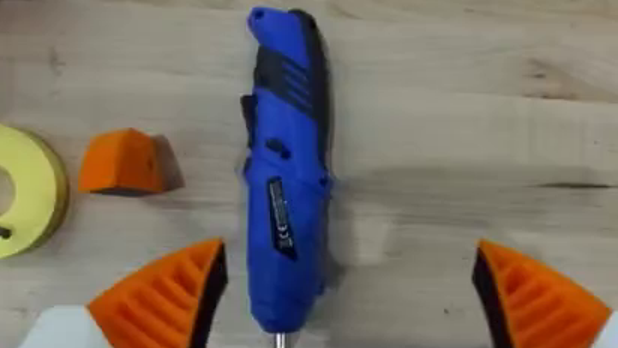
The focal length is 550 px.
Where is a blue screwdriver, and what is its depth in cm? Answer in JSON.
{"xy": [288, 177], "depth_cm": 33.6}
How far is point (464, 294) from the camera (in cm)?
37.8
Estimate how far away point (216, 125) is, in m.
0.38
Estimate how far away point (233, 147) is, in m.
0.38
